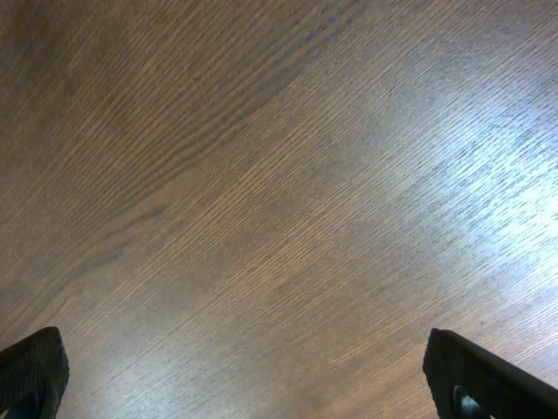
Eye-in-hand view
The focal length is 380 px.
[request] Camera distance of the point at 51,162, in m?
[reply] 0.231 m
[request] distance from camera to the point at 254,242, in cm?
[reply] 26.0 cm
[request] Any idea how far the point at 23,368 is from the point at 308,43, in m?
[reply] 0.198 m
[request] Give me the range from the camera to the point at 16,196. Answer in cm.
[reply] 23.9 cm
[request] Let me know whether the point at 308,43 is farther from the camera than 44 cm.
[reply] no
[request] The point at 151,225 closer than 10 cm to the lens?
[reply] no
